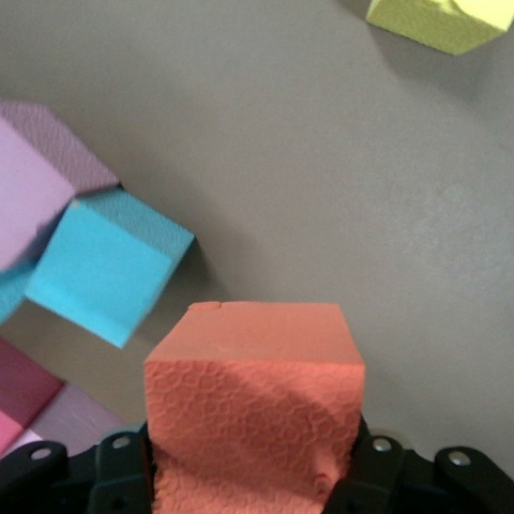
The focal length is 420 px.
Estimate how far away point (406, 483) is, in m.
0.104
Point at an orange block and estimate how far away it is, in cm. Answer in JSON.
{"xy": [255, 384], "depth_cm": 11.1}
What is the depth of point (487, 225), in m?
0.271
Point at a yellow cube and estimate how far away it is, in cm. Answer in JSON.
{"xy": [450, 26], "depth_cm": 20.5}
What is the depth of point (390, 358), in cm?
29.5
